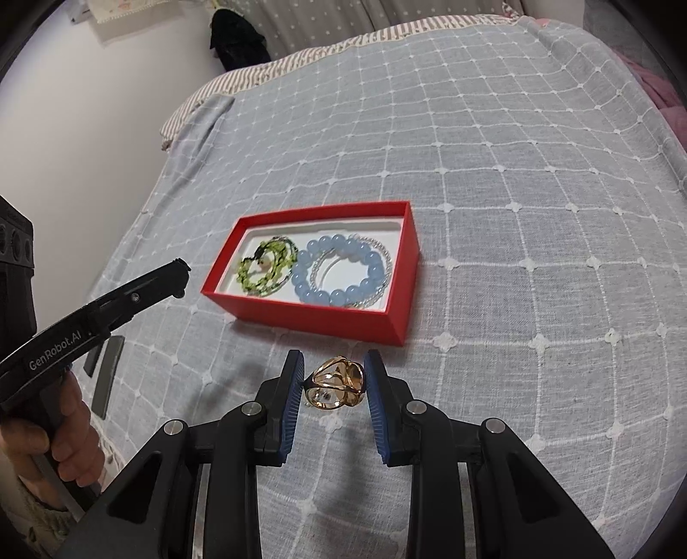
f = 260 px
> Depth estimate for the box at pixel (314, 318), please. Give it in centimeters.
Roughly 18.5 cm from the viewpoint.
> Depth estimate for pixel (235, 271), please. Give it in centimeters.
Roughly 25.1 cm from the viewpoint.
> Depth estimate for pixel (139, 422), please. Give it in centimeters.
Roughly 24.0 cm from the viewpoint.
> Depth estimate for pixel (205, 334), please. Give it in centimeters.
Roughly 27.0 cm from the viewpoint.
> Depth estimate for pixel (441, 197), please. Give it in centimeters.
Roughly 25.0 cm from the viewpoint.
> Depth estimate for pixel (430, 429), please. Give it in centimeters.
Roughly 6.4 cm from the viewpoint.
